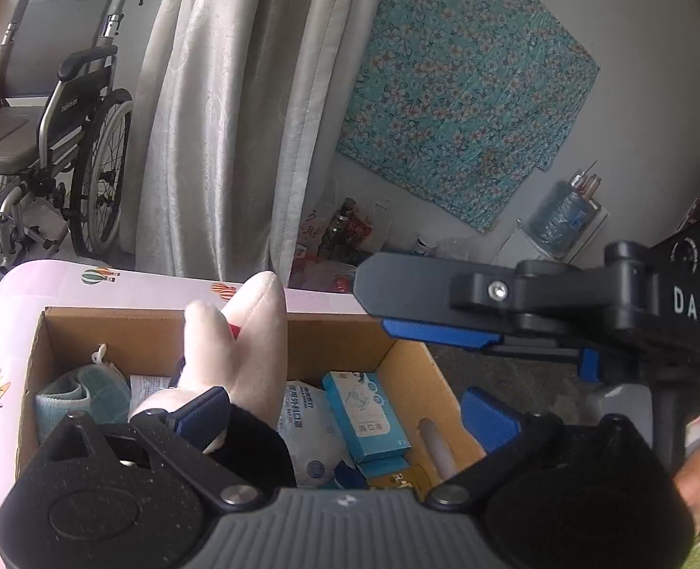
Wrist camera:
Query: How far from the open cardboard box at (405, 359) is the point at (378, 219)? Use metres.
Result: 1.301 m
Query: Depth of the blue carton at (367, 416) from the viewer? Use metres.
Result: 0.379 m
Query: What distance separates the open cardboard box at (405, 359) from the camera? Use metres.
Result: 0.402 m
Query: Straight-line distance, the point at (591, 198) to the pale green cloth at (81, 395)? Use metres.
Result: 2.350 m
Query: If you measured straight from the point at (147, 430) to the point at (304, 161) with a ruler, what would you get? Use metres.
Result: 0.695 m
